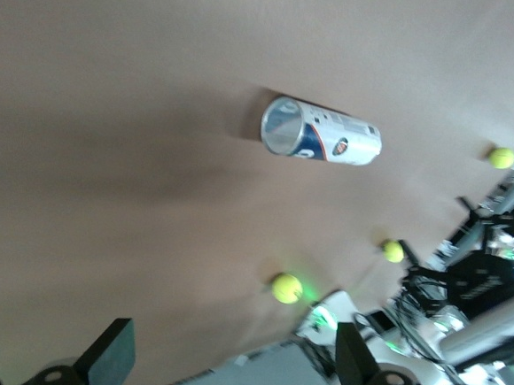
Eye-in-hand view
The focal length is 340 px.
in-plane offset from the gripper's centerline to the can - Right: 0.103 meters, then up: 0.130 meters
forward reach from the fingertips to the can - 0.318 meters
